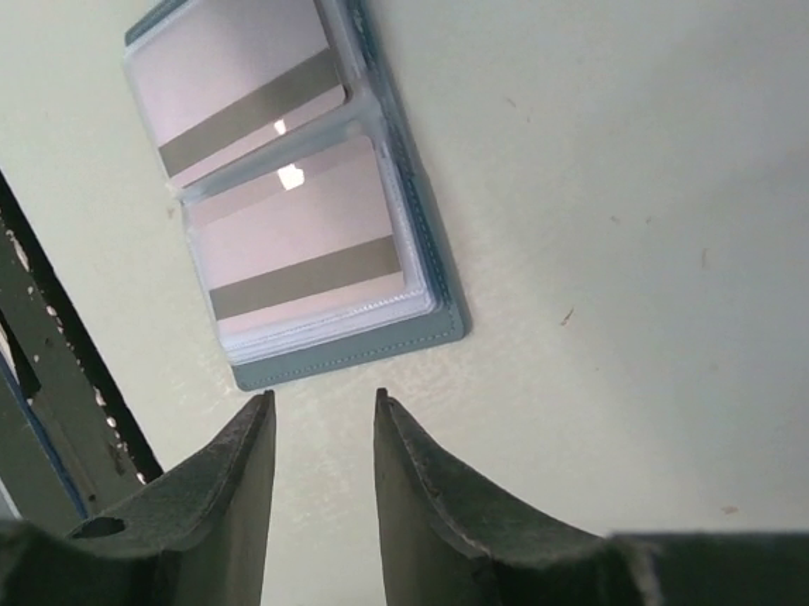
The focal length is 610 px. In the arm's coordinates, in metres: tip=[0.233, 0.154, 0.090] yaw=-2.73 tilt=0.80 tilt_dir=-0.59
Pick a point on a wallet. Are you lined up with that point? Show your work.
Wallet: pixel (260, 78)
Where the gripper would land if lowered straight down: (432, 338)
Gap right in the image: about -0.067 m
Gap up in the image: about 0.091 m
Image right, in the arm's axes = (cos(yaw), sin(yaw)) = (cos(-2.73), sin(-2.73)) = (-0.916, -0.400)
Image up, in the arm's axes = (-sin(yaw), cos(yaw)) = (0.400, -0.916)
Move = gap right * image right + gap up * image up = -0.067 * (-0.916, -0.400) + 0.091 * (0.400, -0.916) = (0.098, -0.057) m
Goal = tip + move = (0.233, 0.154) + (0.098, -0.057) = (0.331, 0.097) m
Distance to move = sqrt(0.098^2 + (-0.057)^2) = 0.113 m
Lined up (within 0.02 m)? 0.113 >= 0.02, so no
